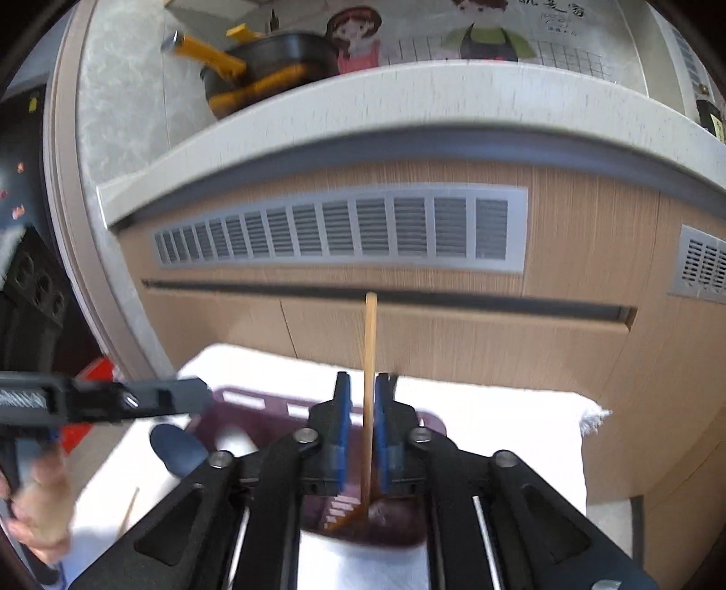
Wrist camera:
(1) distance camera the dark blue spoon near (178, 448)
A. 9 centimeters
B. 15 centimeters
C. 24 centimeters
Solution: B.
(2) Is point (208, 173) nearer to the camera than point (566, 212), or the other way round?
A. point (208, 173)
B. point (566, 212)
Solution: B.
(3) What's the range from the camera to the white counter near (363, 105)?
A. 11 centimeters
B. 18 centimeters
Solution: B.
